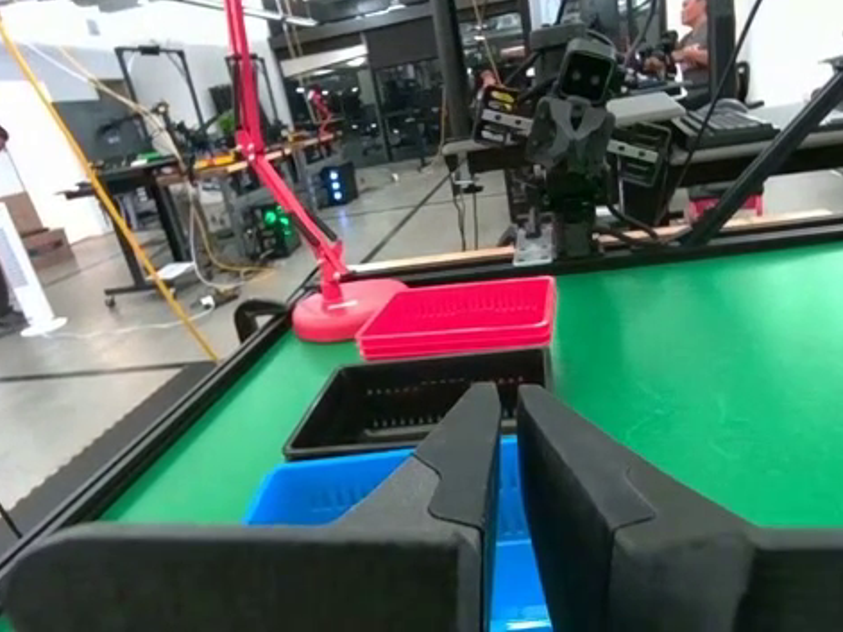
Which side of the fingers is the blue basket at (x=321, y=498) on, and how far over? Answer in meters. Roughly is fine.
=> left by 0.08
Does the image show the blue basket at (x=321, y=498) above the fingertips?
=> no
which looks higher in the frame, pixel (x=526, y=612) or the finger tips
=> the finger tips
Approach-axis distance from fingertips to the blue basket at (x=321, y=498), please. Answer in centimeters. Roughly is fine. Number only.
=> 16
